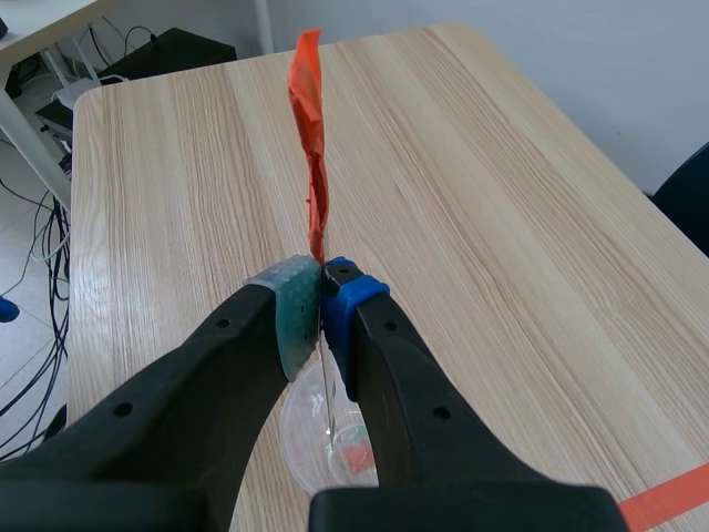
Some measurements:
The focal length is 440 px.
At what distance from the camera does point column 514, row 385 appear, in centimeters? 35.4cm.
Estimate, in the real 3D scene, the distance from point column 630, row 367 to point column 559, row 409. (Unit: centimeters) 7.8cm.
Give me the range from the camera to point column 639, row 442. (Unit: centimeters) 32.8cm.
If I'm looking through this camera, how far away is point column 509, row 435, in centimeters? 33.1cm.
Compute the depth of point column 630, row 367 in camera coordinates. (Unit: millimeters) 362mm.
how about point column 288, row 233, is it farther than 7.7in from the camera Yes.
